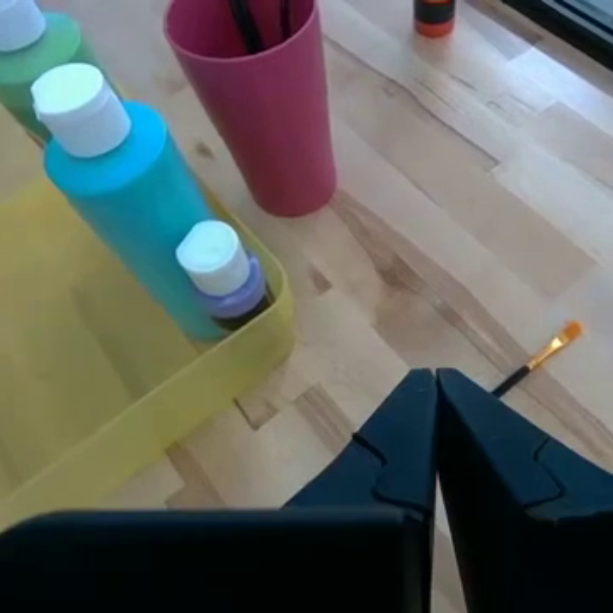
In the actual world, the magenta cup located at (261, 91) is how far from the yellow tray located at (38, 380)?

21.2cm.

The magenta cup or the yellow tray, which one's closer?

The magenta cup.

Planning a pinch grasp on the small bottle located at (222, 269): how wide is it?

2.7cm.

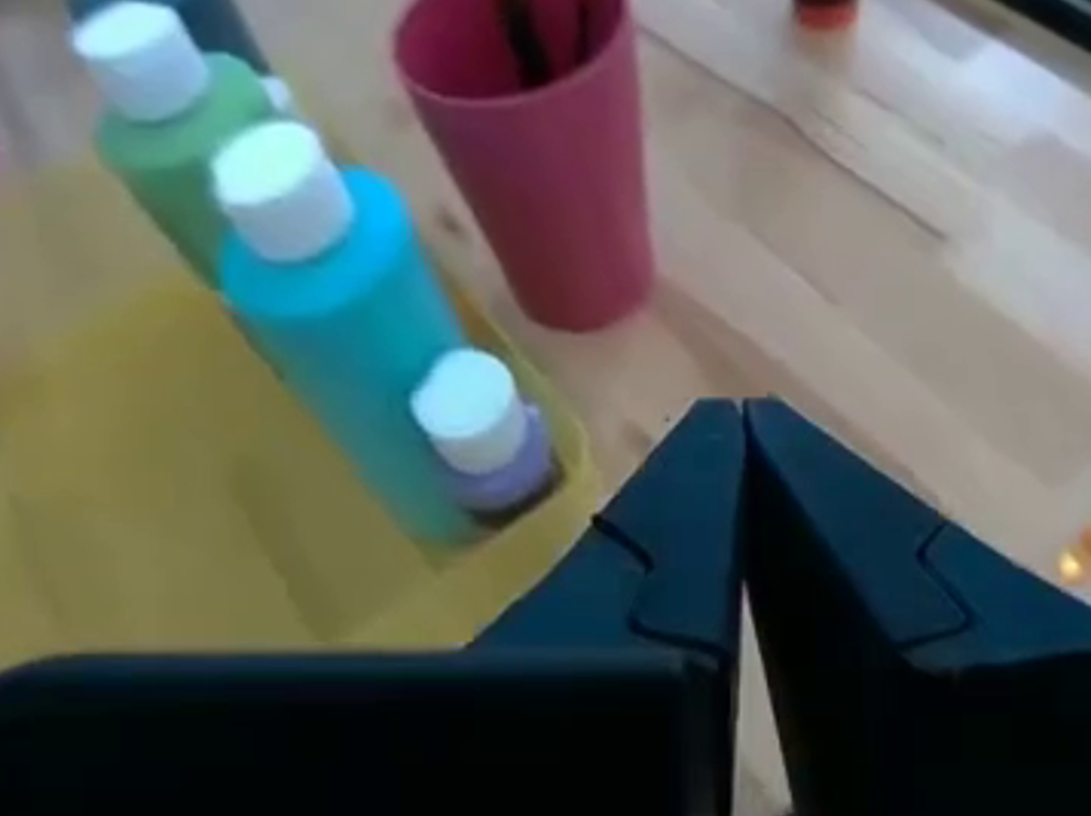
In the actual world, the white cap located at (279, 181) is how far from the yellow tray located at (129, 511)?

21.0cm.

The white cap located at (279, 181) or the yellow tray, which one's closer?

The white cap.

Planning a pinch grasp on the white cap located at (279, 181): how wide is it?

2.7cm.

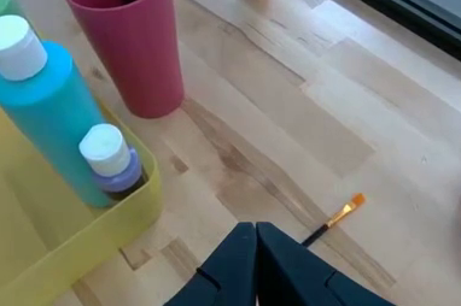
In the actual world, the brush located at (356, 201) is how far from the light blue bottle located at (38, 87)?

24.0cm.

The light blue bottle located at (38, 87) or the brush located at (356, 201), which one's closer?

The light blue bottle.

Planning a pinch grasp on the small purple bottle located at (112, 159): how wide is it?

2.6cm.

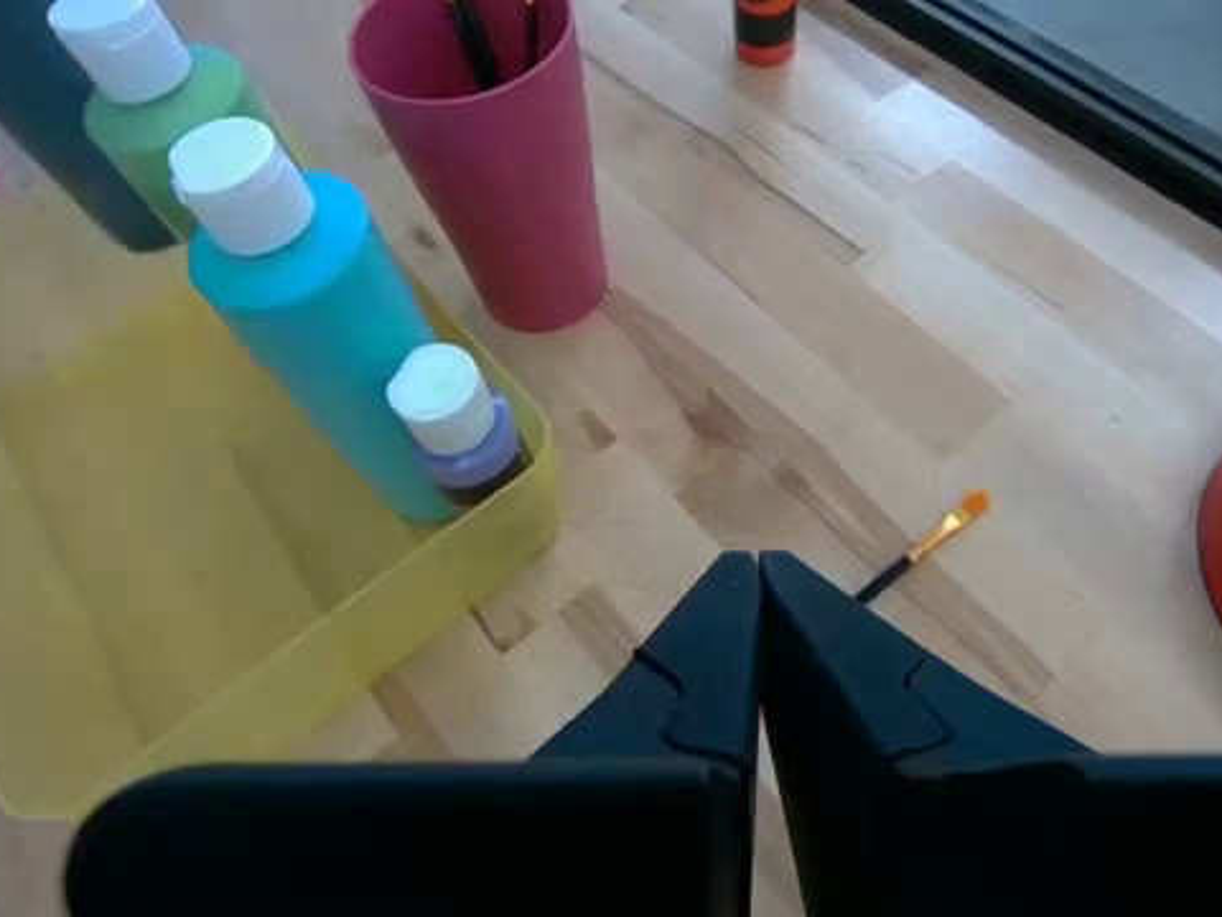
In the actual world, the green bottle located at (174, 85) is how far from the white cap located at (235, 177)?

8.4cm.

The white cap located at (235, 177) or the thin brush located at (978, 500), which one's closer?

The white cap.

